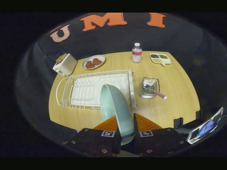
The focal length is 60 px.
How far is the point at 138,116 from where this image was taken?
0.361 feet

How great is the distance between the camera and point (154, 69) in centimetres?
38.5

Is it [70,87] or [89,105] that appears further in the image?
[70,87]

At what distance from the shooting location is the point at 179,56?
44.0 centimetres

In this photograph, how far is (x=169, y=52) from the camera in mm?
445

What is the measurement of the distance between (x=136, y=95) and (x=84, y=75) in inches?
15.73

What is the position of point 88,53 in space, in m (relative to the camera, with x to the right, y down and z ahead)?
(-0.263, -0.310, 0.574)

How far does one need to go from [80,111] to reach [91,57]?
45.2 centimetres

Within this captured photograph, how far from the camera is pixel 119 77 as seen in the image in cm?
40.3

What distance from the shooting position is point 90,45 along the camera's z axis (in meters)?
0.500

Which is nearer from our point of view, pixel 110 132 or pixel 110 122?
pixel 110 132

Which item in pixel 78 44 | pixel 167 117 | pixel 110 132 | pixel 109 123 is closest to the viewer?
pixel 110 132

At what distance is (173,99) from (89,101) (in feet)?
1.663

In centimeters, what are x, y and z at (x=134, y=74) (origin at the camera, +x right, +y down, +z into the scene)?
(13.3, -6.6, 40.0)

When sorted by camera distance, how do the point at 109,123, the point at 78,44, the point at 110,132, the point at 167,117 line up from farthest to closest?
the point at 78,44, the point at 167,117, the point at 109,123, the point at 110,132

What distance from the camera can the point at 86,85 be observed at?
427 mm

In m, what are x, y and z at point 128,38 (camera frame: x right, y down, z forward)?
(0.109, -0.387, 0.432)

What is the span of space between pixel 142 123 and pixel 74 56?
31.19 inches

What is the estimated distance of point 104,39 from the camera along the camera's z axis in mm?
454

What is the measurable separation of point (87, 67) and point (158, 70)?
55.0cm

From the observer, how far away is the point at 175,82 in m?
0.296

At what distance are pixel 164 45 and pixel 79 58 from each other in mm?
887
